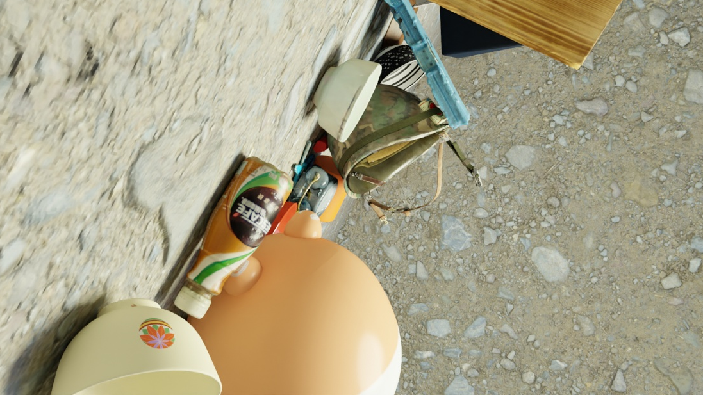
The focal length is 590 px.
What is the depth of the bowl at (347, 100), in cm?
79.0
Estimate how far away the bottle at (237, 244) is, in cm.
59.2
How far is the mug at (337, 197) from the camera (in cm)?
107.6
